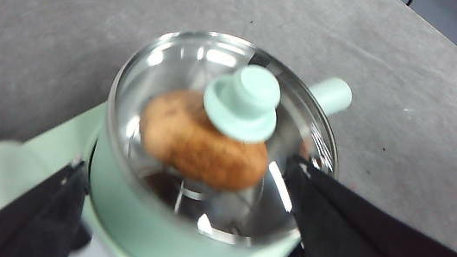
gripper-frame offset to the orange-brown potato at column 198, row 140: right by 0.6 cm, then down by 5.5 cm, then forward by 11.4 cm
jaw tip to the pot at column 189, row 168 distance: 12.5 cm
